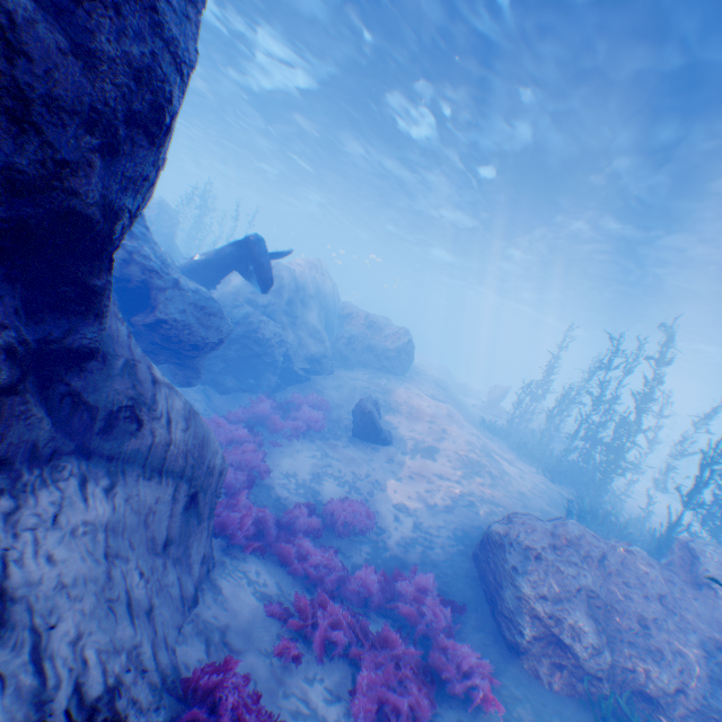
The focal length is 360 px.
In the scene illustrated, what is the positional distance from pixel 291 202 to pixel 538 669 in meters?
49.6

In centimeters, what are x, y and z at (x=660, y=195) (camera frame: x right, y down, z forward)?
(1230, -679, 1483)

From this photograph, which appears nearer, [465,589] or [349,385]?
[465,589]

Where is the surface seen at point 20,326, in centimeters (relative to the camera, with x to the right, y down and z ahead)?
(-286, -29, 304)

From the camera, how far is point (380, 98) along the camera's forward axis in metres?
16.7

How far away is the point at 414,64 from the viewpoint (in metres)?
13.7

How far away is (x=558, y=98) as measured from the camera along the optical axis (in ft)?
40.4

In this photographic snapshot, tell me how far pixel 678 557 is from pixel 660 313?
83.6ft

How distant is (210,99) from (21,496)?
30.9 metres

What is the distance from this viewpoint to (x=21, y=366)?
10.1 ft

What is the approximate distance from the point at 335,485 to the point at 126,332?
824 cm

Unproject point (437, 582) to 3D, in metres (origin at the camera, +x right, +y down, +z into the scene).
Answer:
(1.84, 5.35, 8.71)

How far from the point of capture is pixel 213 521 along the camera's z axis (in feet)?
23.4

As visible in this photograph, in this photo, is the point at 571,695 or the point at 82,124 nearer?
the point at 82,124

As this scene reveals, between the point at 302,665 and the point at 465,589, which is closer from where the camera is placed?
the point at 302,665

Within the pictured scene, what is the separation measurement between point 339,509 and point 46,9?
10.1 m

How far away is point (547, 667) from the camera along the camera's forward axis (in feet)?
22.5

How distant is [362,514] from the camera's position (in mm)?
10211

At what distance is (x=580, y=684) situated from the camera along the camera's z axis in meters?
6.64

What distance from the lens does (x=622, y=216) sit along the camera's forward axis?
1741 centimetres

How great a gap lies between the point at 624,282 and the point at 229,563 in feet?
95.7

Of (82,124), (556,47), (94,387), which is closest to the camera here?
(82,124)

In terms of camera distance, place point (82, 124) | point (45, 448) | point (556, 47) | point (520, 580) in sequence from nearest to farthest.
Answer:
point (82, 124) < point (45, 448) < point (520, 580) < point (556, 47)
